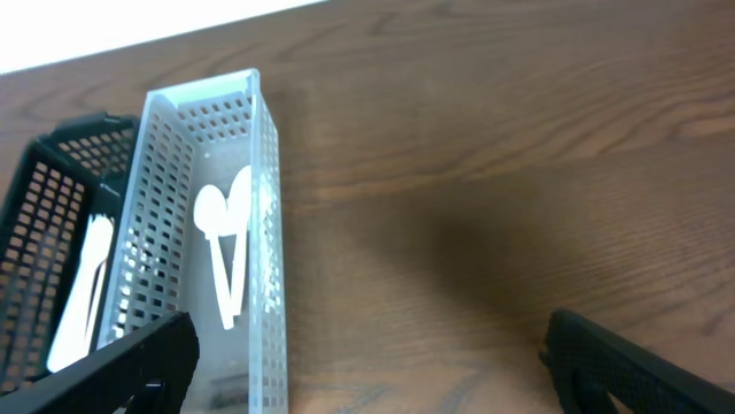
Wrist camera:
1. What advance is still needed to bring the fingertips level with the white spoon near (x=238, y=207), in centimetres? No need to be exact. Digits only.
30
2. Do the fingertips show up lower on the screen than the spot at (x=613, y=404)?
no
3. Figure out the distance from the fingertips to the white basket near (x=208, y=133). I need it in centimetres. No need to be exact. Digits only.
41
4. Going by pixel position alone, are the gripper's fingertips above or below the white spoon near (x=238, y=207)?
below
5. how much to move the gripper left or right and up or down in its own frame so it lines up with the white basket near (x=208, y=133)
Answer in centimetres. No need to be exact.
left by 19; down by 3
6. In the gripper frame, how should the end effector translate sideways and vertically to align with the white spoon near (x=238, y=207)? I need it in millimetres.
left by 140; down by 101
